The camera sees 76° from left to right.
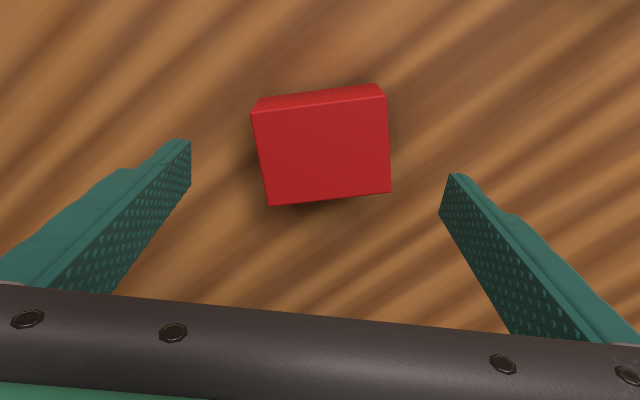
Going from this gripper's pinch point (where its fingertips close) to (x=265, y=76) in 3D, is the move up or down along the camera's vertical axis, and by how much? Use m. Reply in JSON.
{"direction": "up", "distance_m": 0.081}

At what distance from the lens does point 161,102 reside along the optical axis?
312 mm

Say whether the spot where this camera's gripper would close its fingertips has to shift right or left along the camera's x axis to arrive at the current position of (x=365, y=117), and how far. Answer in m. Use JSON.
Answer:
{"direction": "right", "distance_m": 0.030}

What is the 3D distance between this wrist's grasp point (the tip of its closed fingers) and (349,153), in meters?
0.075

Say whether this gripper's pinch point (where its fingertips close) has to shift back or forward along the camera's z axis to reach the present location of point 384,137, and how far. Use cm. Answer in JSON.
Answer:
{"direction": "forward", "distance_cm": 6.5}

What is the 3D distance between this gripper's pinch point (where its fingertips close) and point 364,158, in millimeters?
79

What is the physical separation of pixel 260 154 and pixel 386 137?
86 mm

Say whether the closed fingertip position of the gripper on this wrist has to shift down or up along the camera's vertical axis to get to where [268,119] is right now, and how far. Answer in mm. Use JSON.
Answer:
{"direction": "up", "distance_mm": 42}

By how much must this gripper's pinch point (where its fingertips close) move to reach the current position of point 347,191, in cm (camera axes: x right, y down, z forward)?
(2.0, 0.5, 8.1)

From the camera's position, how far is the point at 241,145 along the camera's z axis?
32.7 cm

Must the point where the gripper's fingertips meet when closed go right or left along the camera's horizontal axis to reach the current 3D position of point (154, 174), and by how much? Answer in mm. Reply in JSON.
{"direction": "left", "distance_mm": 63}

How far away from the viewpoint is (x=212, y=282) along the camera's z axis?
1.253ft

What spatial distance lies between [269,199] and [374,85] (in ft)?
0.366

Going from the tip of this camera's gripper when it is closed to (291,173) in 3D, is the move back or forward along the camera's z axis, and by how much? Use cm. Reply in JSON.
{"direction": "forward", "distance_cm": 7.5}

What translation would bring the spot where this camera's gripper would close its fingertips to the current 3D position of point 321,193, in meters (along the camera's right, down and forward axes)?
(0.001, 0.006, 0.082)

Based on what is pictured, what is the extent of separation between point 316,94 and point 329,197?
7.4cm

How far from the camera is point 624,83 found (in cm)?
30.8

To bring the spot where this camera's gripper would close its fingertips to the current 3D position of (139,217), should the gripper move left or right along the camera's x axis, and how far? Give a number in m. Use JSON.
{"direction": "left", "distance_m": 0.062}

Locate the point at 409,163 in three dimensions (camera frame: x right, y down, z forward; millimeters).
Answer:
(73, -30, 334)

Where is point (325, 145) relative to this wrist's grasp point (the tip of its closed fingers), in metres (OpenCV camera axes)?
(0.004, -0.026, 0.067)
